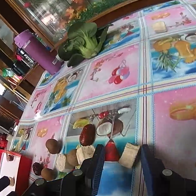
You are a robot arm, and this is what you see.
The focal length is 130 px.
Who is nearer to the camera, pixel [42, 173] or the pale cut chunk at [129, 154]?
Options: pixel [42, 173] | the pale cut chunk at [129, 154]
the pale cut chunk at [129, 154]
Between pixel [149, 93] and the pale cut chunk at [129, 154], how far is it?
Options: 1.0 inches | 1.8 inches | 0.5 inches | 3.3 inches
3.3 inches
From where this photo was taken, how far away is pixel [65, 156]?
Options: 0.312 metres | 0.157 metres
0.157 metres
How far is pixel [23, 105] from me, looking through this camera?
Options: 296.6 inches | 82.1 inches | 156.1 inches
82.1 inches
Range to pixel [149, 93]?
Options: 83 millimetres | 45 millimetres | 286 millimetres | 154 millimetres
154 millimetres
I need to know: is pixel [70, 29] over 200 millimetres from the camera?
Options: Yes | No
Yes
